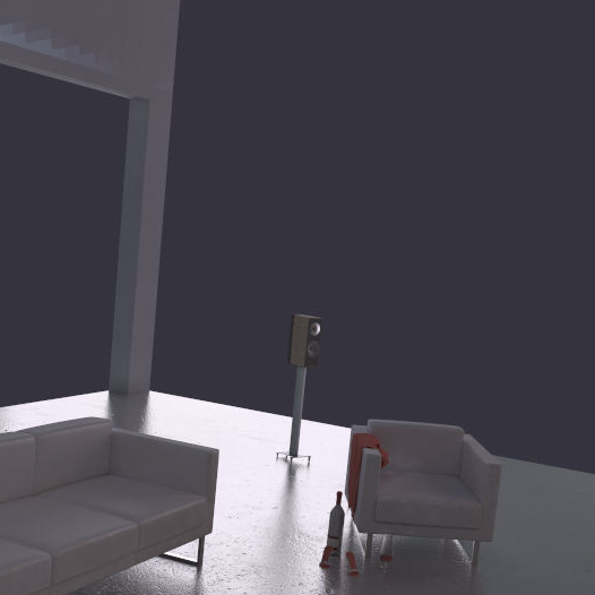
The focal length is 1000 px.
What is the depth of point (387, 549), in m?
6.56
